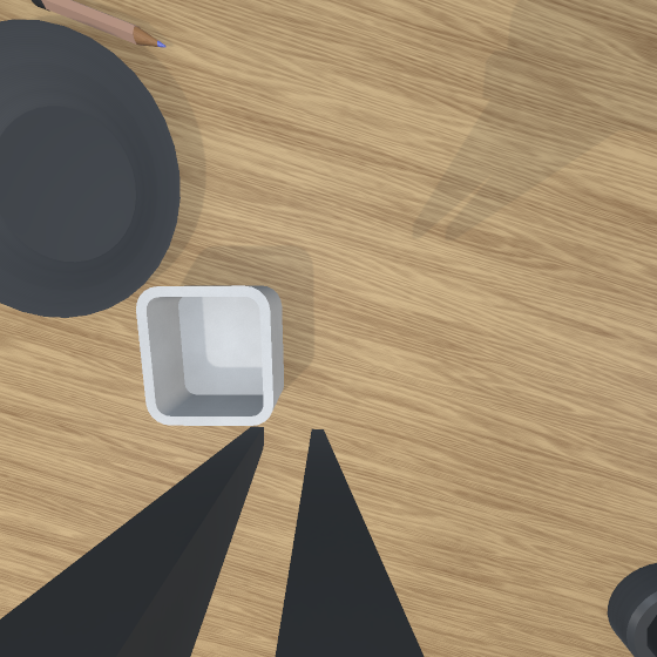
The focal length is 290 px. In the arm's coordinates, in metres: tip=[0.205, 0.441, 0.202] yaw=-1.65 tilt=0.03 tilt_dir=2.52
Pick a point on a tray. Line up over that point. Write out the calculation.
Tray: at (211, 353)
Spot straight below the gripper: (312, 354)
Error right in the image ~ -0.077 m
Error up in the image ~ -0.002 m
Image right, in the arm's axes = (cos(yaw), sin(yaw)) = (cos(-1.65), sin(-1.65)) = (-0.079, -0.997)
Image up, in the arm's axes = (-sin(yaw), cos(yaw)) = (0.997, -0.079)
Move = error right * image right + error up * image up = -0.077 * (-0.079, -0.997) + (-0.002) * (0.997, -0.079) = (0.004, 0.077) m
New position = tip + move = (0.205, 0.441) + (0.004, 0.077) = (0.209, 0.518) m
Length of the move = sqrt(0.004**2 + 0.077**2) = 0.077 m
Lined up already (within 0.02 m)? 0.077 >= 0.02, so no
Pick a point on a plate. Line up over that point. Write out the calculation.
Plate: at (79, 174)
Spot straight below the gripper: (312, 354)
Error right in the image ~ -0.168 m
Error up in the image ~ 0.123 m
Image right, in the arm's axes = (cos(yaw), sin(yaw)) = (cos(-1.65), sin(-1.65)) = (-0.079, -0.997)
Image up, in the arm's axes = (-sin(yaw), cos(yaw)) = (0.997, -0.079)
Move = error right * image right + error up * image up = -0.168 * (-0.079, -0.997) + 0.123 * (0.997, -0.079) = (0.136, 0.158) m
New position = tip + move = (0.205, 0.441) + (0.136, 0.158) = (0.341, 0.599) m
Length of the move = sqrt(0.136**2 + 0.158**2) = 0.208 m
Lined up already (within 0.02 m)? 0.208 >= 0.02, so no
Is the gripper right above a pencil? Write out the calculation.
Pencil: at (100, 21)
Spot straight below the gripper: (312, 354)
Error right in the image ~ -0.141 m
Error up in the image ~ 0.212 m
Image right, in the arm's axes = (cos(yaw), sin(yaw)) = (cos(-1.65), sin(-1.65)) = (-0.079, -0.997)
Image up, in the arm's axes = (-sin(yaw), cos(yaw)) = (0.997, -0.079)
Move = error right * image right + error up * image up = -0.141 * (-0.079, -0.997) + 0.212 * (0.997, -0.079) = (0.223, 0.124) m
New position = tip + move = (0.205, 0.441) + (0.223, 0.124) = (0.428, 0.565) m
Length of the move = sqrt(0.223**2 + 0.124**2) = 0.255 m
Lined up (within 0.02 m)? 0.255 >= 0.02, so no
